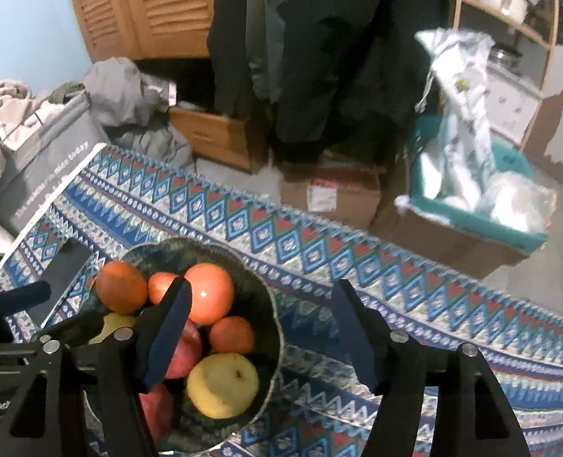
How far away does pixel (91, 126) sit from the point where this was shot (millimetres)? About 426 millimetres.
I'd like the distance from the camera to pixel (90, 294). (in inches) About 9.8 inches.
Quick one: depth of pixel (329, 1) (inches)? 11.4 inches or so.
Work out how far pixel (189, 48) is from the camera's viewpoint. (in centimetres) Around 56.3 centimetres.
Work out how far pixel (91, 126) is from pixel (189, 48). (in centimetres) Close to 34.7 centimetres.
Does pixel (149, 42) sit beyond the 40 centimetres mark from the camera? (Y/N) Y
